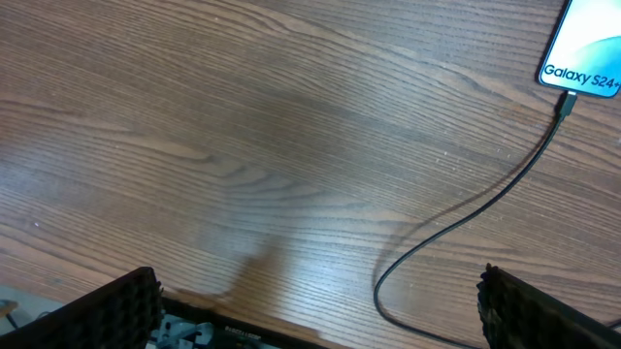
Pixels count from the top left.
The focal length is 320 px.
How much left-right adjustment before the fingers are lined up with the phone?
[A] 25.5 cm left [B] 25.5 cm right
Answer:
[B]
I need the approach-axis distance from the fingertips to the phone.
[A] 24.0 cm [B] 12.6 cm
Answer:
[A]
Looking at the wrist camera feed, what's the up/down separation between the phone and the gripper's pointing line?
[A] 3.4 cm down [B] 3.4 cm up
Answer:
[B]
